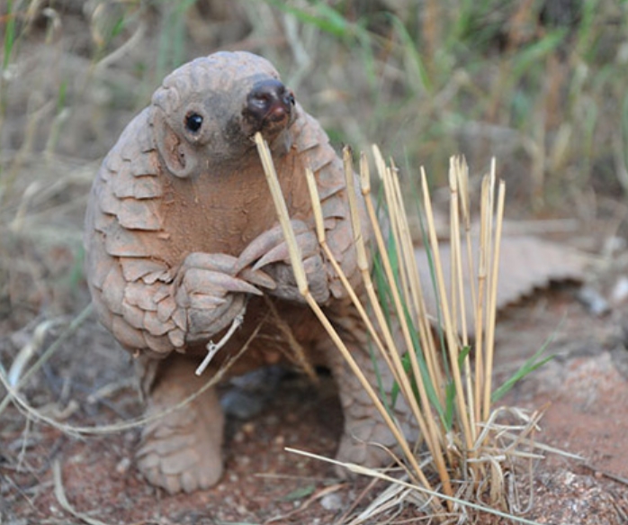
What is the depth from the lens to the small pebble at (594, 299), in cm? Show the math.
Edges: (581, 287), (604, 312)
Real span across the line of sight ~ 2.2 cm
Span in pixels = sqrt((604 - 581)**2 + (312 - 287)**2) = 34 px
Focal length ~ 2770 px
Depth = focal length * real span / span in pixels = 2770 * 2.2 / 34 = 179.2 cm
